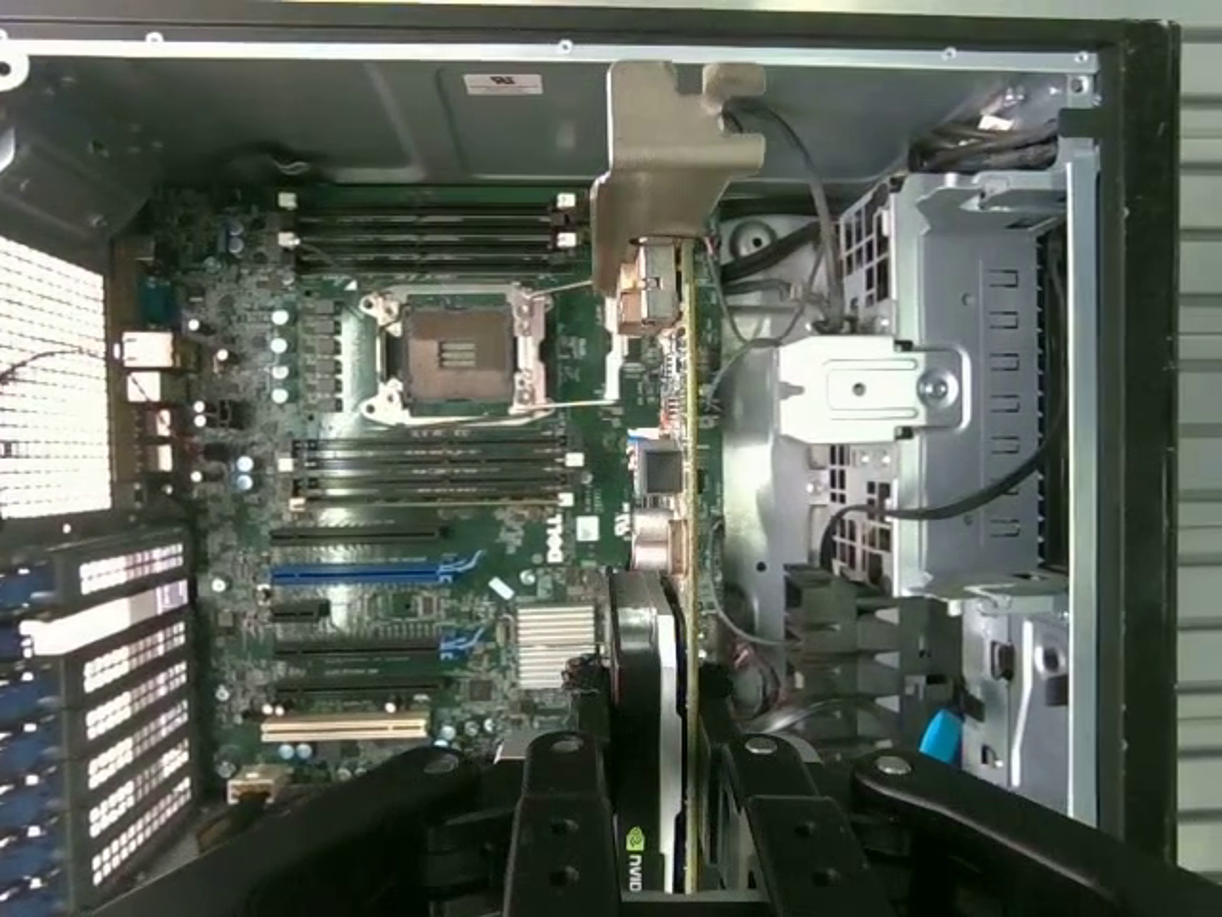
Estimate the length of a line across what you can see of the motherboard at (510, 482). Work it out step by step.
True size ≈ 28.5 cm
Opposite edges: (189, 487), (720, 479)
Apparent size = √((720 - 189)² + (487 - 479)²) = 531 px
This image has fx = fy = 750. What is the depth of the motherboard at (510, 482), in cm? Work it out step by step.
Depth = focal length · true size / apparent size = 750 · 28.5 / 531 = 40.3 cm
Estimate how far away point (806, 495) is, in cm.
43.2
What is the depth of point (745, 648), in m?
0.41
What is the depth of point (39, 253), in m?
0.31
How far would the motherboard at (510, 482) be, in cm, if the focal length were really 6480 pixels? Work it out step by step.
Depth = focal length · true size / apparent size = 6480 · 28.5 / 531 = 347.8 cm
